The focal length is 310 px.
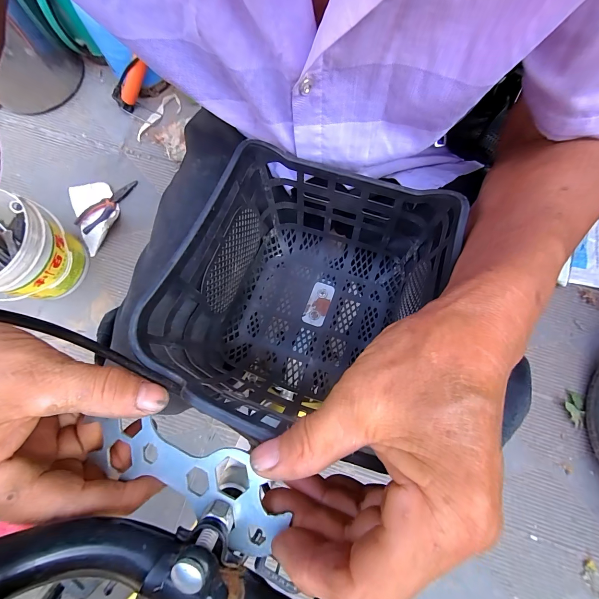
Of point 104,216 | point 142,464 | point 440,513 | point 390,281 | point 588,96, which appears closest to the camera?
point 440,513

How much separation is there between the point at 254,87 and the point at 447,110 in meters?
0.135

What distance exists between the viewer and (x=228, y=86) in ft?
0.784

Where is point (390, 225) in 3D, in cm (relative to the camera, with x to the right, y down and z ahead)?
(8.6, -6.9, 28.7)

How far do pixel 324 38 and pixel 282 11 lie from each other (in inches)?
1.48

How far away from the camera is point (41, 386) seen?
0.135 metres

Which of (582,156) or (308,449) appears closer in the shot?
(308,449)

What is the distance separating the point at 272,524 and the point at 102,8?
0.992ft

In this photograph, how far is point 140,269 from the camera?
27.2 centimetres

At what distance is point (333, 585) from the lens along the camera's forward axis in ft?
0.332

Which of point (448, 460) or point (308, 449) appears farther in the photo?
point (308, 449)

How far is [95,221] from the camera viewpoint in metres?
0.772

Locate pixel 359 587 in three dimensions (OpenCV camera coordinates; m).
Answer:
(0.019, 0.090, 0.096)

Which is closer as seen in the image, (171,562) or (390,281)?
(171,562)

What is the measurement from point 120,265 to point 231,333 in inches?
23.60

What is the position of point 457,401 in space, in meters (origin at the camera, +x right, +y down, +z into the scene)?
(0.055, 0.035, 0.106)

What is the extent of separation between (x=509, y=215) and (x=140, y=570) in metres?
0.262

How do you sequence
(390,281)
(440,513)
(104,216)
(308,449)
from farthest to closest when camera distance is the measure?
(104,216) > (390,281) > (308,449) > (440,513)

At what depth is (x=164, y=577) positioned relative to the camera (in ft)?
0.391

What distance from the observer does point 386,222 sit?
28.7cm

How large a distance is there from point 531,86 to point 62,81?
3.681 feet

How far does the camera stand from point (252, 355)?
0.310 metres

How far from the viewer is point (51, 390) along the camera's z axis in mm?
137
